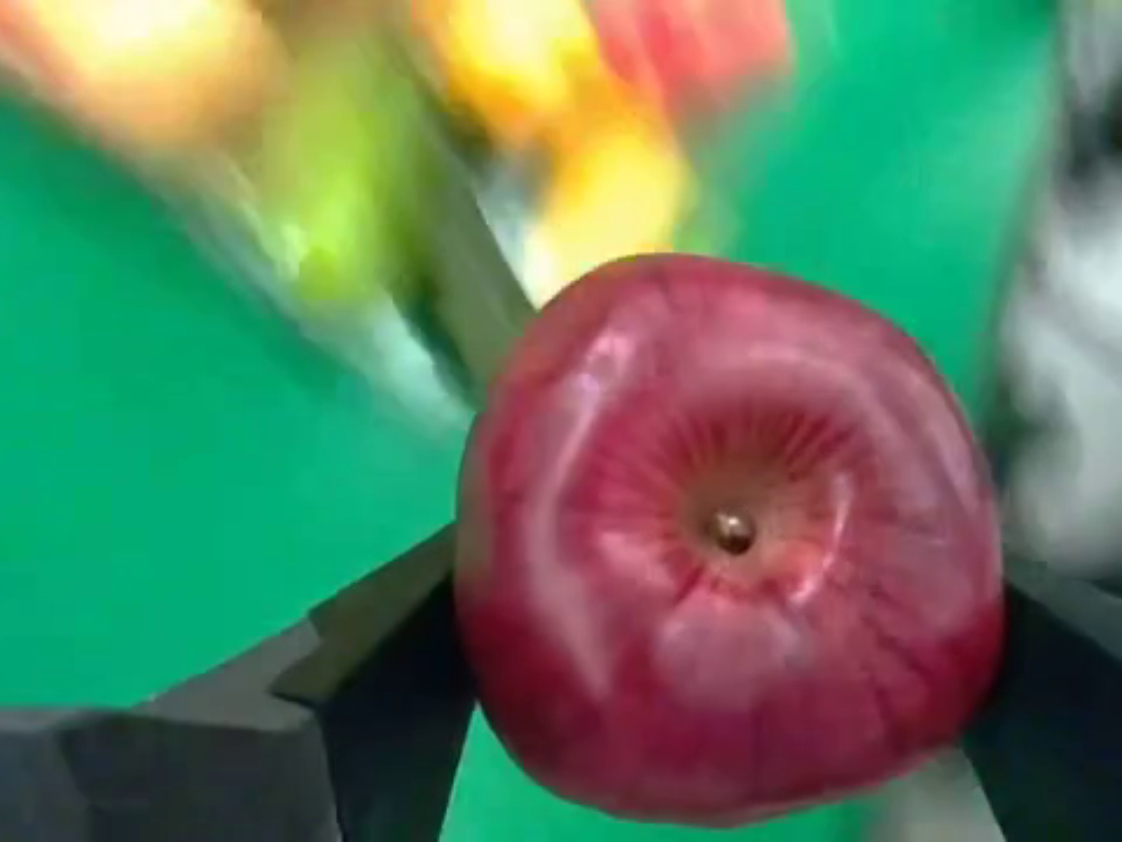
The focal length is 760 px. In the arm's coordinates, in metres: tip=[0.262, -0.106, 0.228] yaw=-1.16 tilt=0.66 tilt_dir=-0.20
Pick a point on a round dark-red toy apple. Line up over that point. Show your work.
Round dark-red toy apple: pixel (730, 539)
Spot straight below the gripper: (711, 559)
Error right in the image ≈ -0.015 m (measured in the arm's xy plane; from this camera angle, the point appears right of the landing spot)
Error up in the image ≈ 0.002 m
Image right, in the arm's axes = (cos(yaw), sin(yaw)) = (cos(-1.16), sin(-1.16)) = (0.399, -0.917)
Image up, in the arm's axes = (-sin(yaw), cos(yaw)) = (0.917, 0.399)
Move = error right · image right + error up · image up = -0.015 · (0.399, -0.917) + 0.002 · (0.917, 0.399) = (-0.004, 0.015) m
Target = tip + move = (0.262, -0.106) + (-0.004, 0.015) = (0.258, -0.091) m
Length of the move = √((-0.004)² + 0.015²) = 0.016 m
Lined up already (within 0.02 m)? 0.016 < 0.02, so yes
